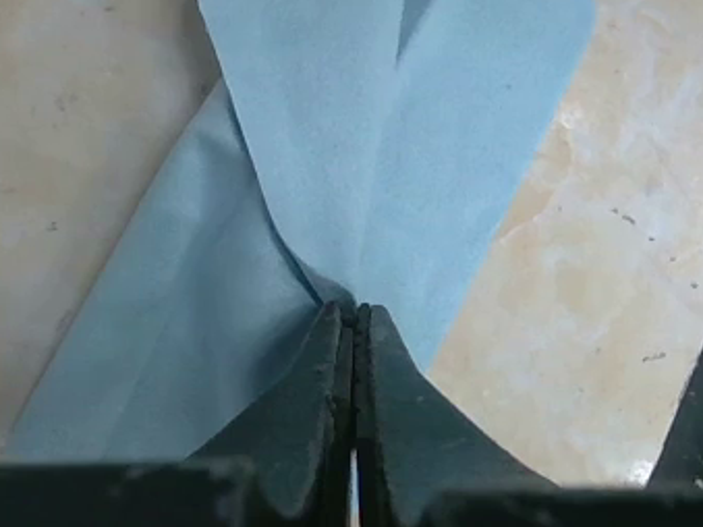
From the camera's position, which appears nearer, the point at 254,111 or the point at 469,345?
the point at 254,111

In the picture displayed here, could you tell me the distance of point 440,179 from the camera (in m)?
0.166

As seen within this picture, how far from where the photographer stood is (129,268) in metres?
0.150

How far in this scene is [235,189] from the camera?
0.152m

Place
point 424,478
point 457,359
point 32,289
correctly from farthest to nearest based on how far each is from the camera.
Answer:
point 457,359, point 32,289, point 424,478

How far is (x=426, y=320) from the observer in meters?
0.167

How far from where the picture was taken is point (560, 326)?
0.176 m

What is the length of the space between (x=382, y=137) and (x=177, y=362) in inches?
2.31

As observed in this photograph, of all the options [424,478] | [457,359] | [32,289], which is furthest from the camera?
[457,359]

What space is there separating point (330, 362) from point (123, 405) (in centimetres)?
5.6

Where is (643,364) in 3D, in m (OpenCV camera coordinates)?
(0.066, 0.022, 0.182)

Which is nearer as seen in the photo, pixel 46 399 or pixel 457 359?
pixel 46 399

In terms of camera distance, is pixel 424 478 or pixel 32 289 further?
pixel 32 289

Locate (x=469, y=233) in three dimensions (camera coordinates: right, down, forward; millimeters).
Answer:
(24, -6, 168)

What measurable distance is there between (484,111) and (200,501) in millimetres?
143

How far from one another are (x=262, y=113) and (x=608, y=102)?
7.7cm

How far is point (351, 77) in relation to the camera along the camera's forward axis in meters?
0.152

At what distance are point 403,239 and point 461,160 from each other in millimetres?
21

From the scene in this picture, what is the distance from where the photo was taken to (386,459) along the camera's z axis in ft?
0.266

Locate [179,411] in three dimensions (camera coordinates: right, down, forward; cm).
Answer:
(-3.2, 2.8, 15.4)

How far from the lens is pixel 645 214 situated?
7.06 inches

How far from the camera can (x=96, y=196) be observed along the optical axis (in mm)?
150
